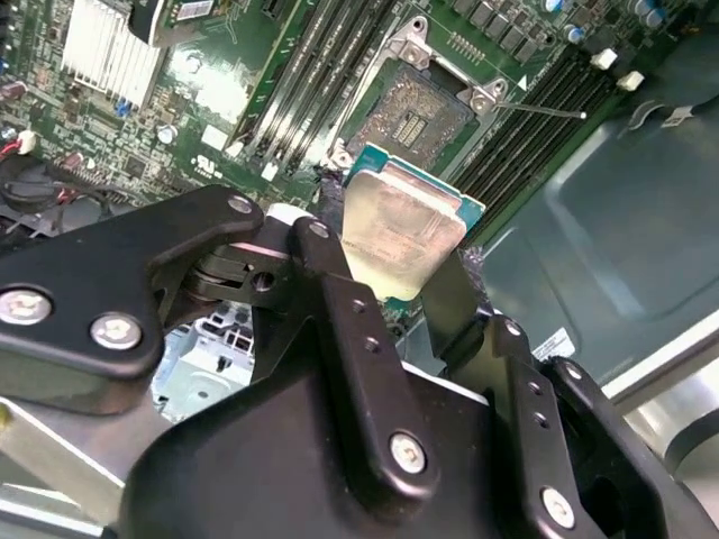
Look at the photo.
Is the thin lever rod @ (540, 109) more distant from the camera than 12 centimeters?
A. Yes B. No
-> A. Yes
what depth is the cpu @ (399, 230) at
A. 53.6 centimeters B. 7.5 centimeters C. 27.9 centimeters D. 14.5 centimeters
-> D. 14.5 centimeters
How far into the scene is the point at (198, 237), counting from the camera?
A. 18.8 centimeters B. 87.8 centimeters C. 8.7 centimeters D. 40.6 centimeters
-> C. 8.7 centimeters
